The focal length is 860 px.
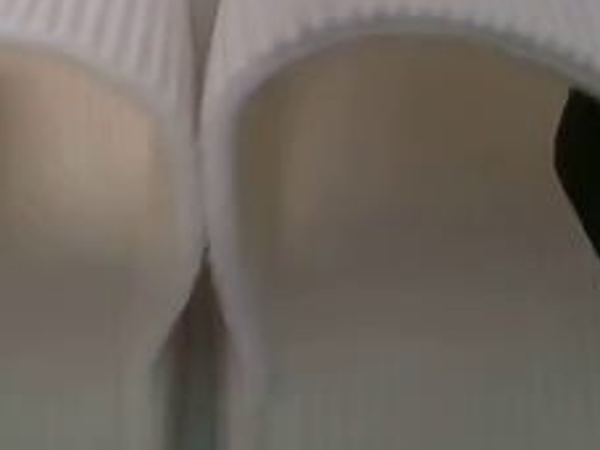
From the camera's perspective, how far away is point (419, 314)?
15.5 cm

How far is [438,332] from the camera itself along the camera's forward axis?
0.15 metres

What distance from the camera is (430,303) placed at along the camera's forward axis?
0.16 meters

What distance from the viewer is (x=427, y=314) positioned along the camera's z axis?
15.5 centimetres

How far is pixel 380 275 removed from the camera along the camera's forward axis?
6.18 inches

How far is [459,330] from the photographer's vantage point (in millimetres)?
155

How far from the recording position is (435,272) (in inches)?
6.20

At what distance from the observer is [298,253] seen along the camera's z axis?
0.515 feet
